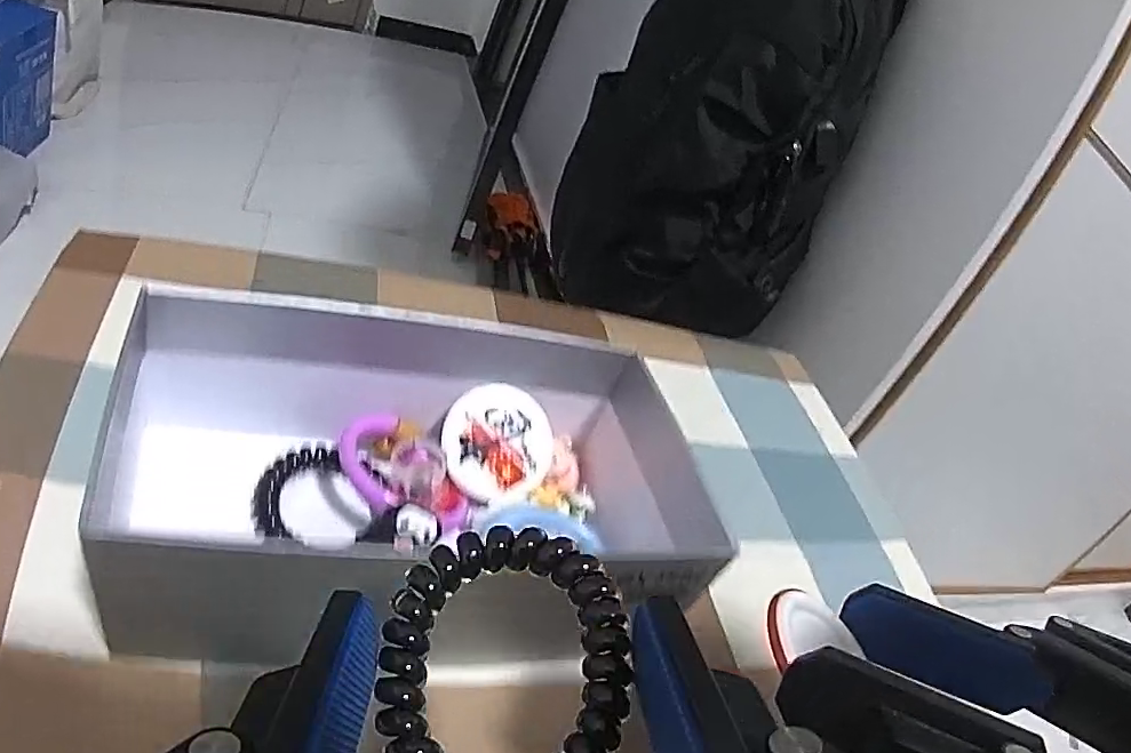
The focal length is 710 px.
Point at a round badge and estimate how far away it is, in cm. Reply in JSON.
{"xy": [499, 433], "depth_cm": 25.8}
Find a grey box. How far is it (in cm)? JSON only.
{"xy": [225, 382], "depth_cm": 23.0}
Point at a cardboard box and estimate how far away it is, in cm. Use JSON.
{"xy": [16, 31], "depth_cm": 81.7}
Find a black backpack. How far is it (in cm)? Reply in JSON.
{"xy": [708, 155], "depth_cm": 49.7}
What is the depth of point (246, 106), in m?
1.428
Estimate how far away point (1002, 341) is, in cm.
46.7
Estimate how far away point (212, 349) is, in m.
0.219
